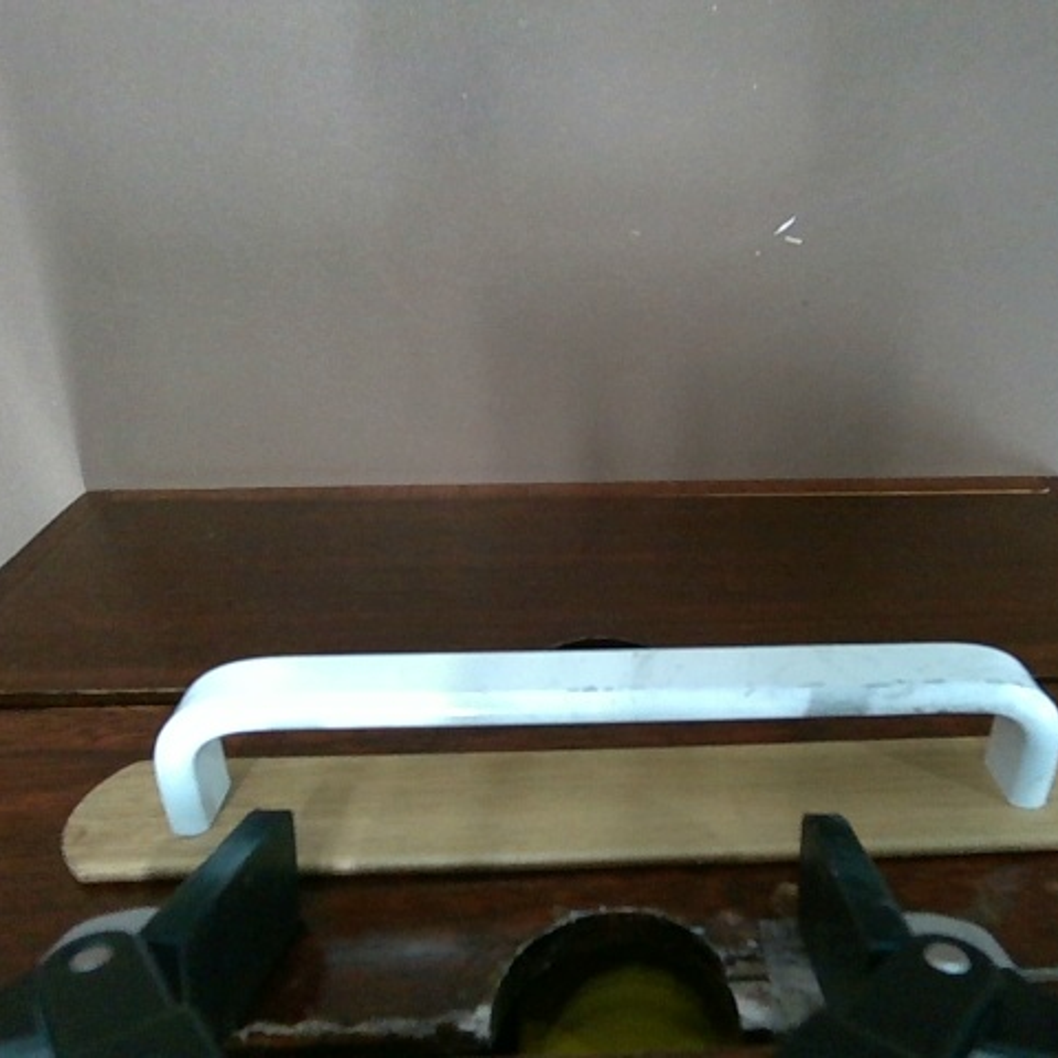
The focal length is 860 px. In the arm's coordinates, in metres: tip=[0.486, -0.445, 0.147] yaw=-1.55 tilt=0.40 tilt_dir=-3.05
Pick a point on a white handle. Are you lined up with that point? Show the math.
White handle: at (336, 693)
Going straight down, the gripper lands at: (550, 861)
Gap right in the image ≈ -0.034 m
Gap up in the image ≈ 0.041 m
Image right, in the arm's axes = (cos(yaw), sin(yaw)) = (cos(-1.55), sin(-1.55)) = (0.021, -1.000)
Image up, in the arm's axes = (-sin(yaw), cos(yaw)) = (1.000, 0.021)
Move = gap right * image right + gap up * image up = -0.034 * (0.021, -1.000) + 0.041 * (1.000, 0.021) = (0.040, 0.035) m
Target = tip + move = (0.486, -0.445) + (0.040, 0.035) = (0.526, -0.410) m
Length of the move = sqrt(0.040^2 + 0.035^2) = 0.053 m
Lined up (within 0.02 m)? 0.053 >= 0.02, so no
